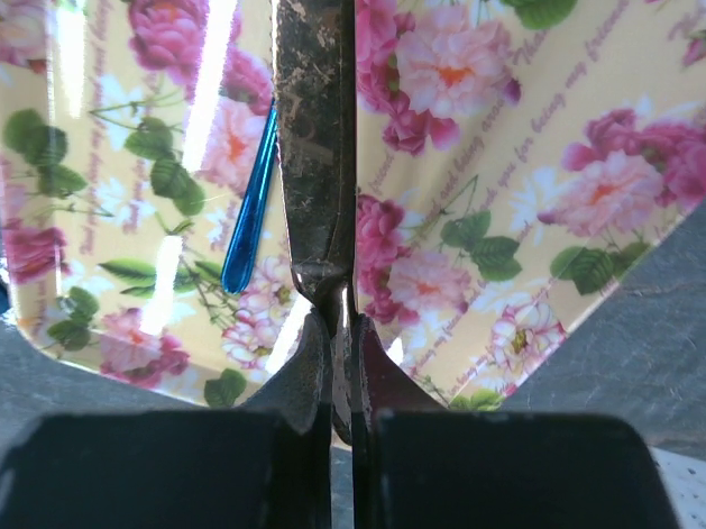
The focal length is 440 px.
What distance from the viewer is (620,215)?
0.493 feet

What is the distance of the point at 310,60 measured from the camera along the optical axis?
0.093 meters

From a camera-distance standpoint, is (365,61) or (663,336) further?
(663,336)

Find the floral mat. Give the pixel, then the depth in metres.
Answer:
[475, 162], 0.143 metres

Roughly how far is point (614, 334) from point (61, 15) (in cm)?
23.2

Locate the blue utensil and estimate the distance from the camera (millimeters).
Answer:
(251, 206), 159 millimeters

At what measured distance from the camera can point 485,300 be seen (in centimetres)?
17.8

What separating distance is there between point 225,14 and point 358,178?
6.3 centimetres

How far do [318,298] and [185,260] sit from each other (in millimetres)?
78

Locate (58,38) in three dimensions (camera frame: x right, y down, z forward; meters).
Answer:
(-0.090, -0.069, 0.133)

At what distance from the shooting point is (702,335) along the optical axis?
184 millimetres

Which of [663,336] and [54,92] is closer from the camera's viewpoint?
[54,92]

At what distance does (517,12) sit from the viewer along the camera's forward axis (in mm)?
118

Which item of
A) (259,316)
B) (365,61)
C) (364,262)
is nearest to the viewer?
(365,61)

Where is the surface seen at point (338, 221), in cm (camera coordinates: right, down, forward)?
(-0.4, -1.1, 11.4)

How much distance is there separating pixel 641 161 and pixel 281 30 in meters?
0.120

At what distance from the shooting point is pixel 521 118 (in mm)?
134

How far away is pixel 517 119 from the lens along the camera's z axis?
134 mm

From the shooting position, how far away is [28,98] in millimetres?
140
